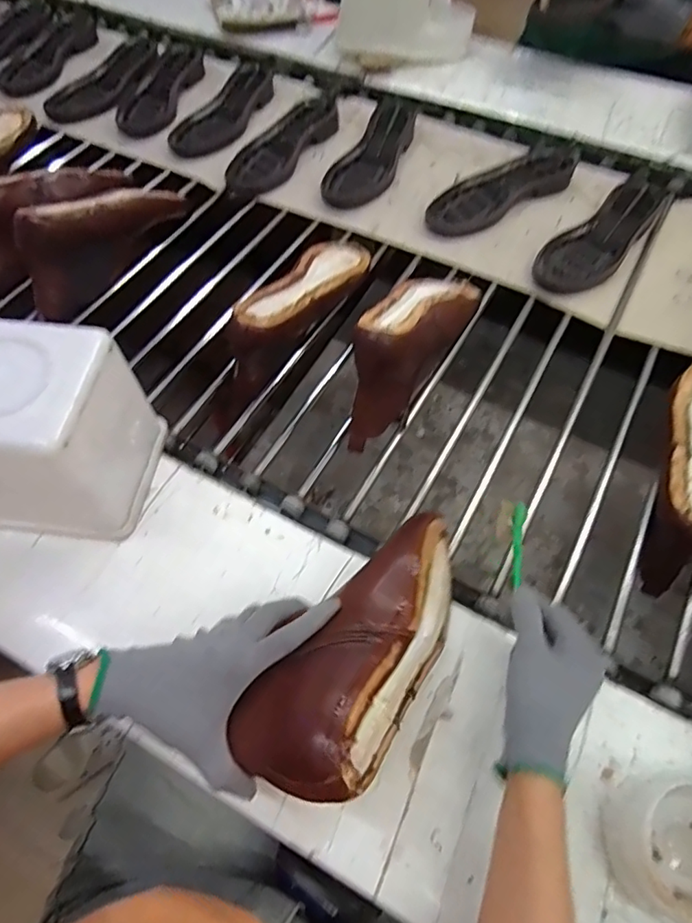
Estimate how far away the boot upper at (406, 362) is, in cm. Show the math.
Edges: (468, 283), (349, 450)
Real size ≈ 24.4 cm
Apparent size = √((468 - 349)² + (450 - 283)²) = 205 px
Focal length ≈ 540 px
Distance = focal length × real size / apparent size = 540 × 24.4 / 205 = 64.3 cm
